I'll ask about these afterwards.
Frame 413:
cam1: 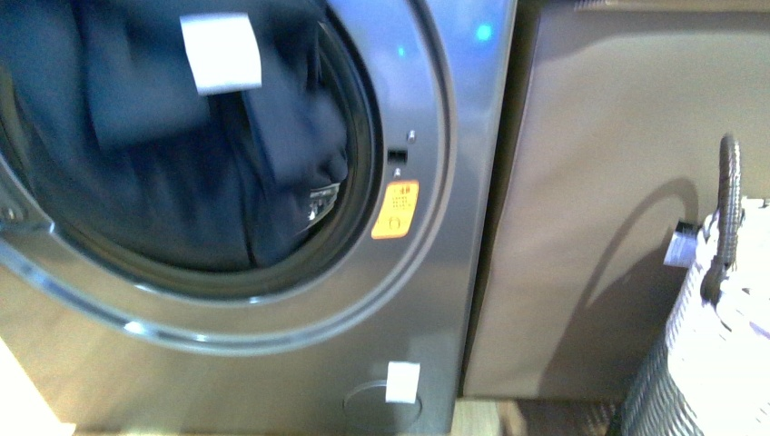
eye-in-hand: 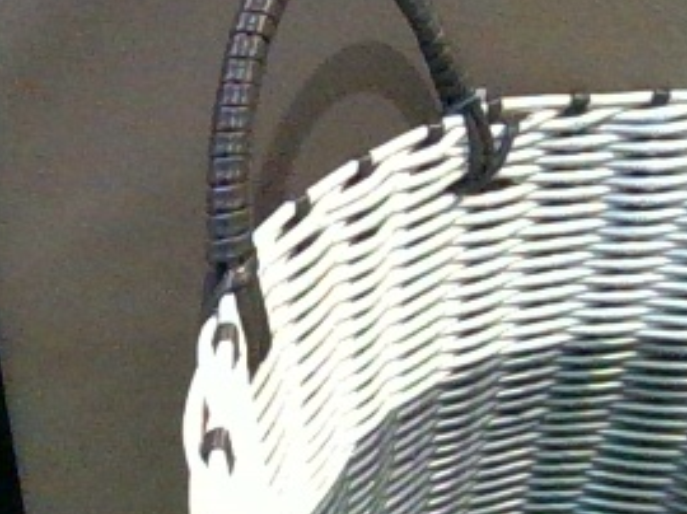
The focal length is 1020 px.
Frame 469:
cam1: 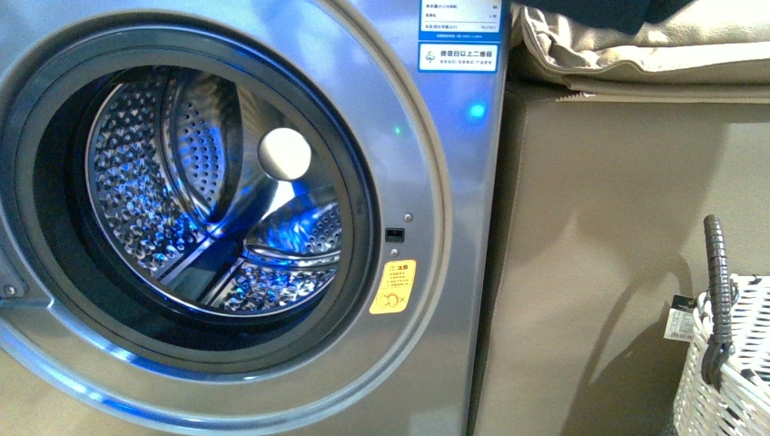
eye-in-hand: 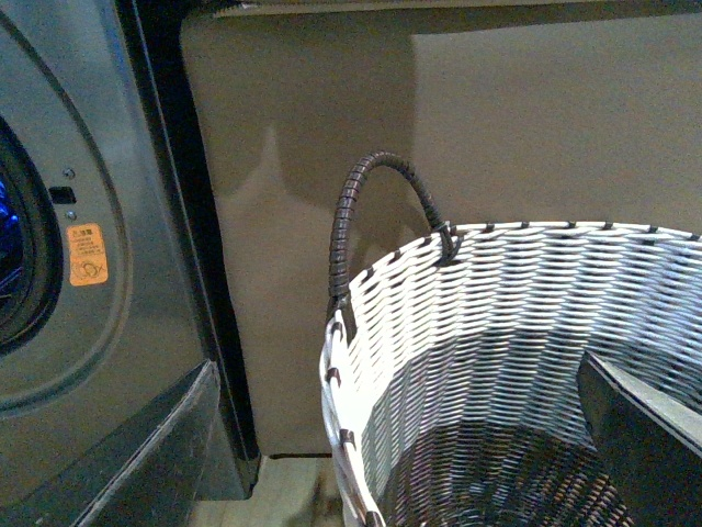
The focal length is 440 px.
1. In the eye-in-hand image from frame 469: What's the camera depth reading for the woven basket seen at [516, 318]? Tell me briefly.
Estimated at 444 millimeters.
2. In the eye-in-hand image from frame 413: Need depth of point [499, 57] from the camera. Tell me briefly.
Maybe 401 millimeters.
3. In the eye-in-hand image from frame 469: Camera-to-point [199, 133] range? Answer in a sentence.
The camera is 383 millimeters from point [199, 133].
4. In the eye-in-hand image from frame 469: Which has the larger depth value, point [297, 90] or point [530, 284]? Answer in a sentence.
Point [530, 284] is deeper.
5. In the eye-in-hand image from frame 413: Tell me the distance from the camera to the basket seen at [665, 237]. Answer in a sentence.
The camera is 437 millimeters from the basket seen at [665, 237].
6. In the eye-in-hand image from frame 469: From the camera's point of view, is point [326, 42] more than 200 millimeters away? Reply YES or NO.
YES.
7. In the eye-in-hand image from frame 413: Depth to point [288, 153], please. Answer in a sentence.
It's 417 millimeters away.
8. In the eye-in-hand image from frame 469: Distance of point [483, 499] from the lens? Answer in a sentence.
I'd estimate 540 millimeters.
